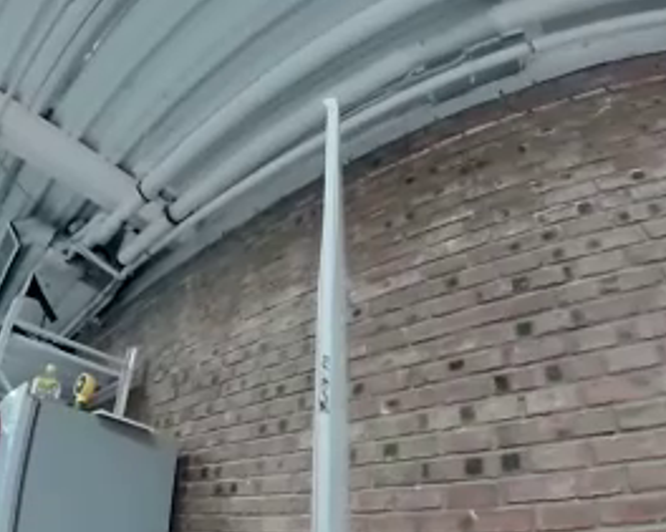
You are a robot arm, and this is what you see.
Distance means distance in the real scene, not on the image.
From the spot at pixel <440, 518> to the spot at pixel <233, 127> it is 1.46m.
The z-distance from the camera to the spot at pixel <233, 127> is 1.49m.
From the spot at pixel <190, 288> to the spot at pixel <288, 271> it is 0.69m.
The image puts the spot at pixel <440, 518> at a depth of 0.65m.
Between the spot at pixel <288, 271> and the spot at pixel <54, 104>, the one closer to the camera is the spot at pixel <288, 271>.
